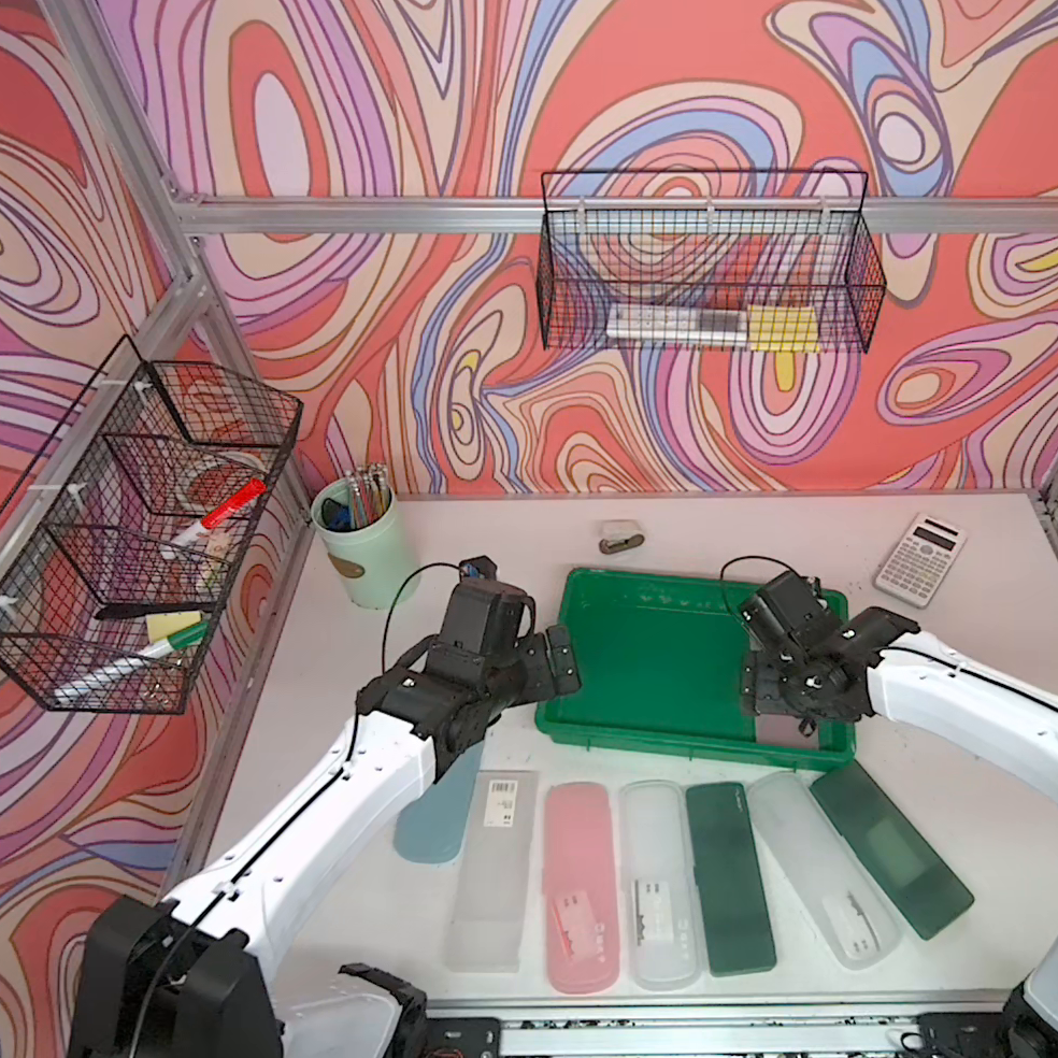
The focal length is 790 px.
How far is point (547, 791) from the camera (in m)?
0.929
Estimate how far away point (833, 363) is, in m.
1.100
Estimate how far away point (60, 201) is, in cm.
76.0
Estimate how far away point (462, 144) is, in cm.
87.8
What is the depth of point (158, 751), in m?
0.902
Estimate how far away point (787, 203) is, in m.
0.919
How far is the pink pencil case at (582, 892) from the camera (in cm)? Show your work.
Real size ≈ 22.2 cm
Edge pixels: (582, 784), (582, 999)
Size in pixels = 999 - 784 = 215 px
Depth = focal length × real size / size in pixels = 790 × 22.2 / 215 = 81.6 cm
